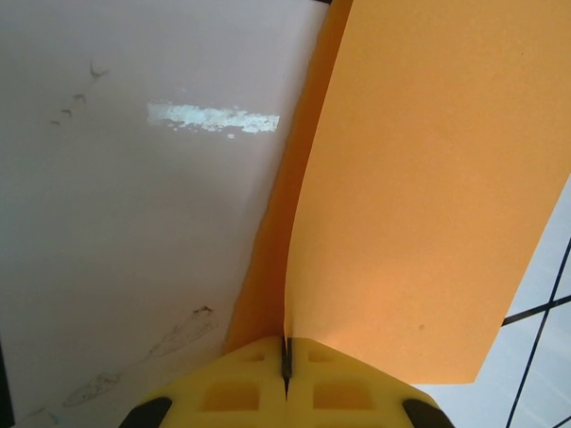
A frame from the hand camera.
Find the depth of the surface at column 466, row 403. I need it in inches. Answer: 6
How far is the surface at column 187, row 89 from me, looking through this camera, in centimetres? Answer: 7
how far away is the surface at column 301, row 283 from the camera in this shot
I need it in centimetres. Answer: 9
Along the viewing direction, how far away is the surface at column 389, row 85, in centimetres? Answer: 9
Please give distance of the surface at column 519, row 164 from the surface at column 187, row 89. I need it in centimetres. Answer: 11
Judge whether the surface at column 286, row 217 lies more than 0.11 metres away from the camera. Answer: No.
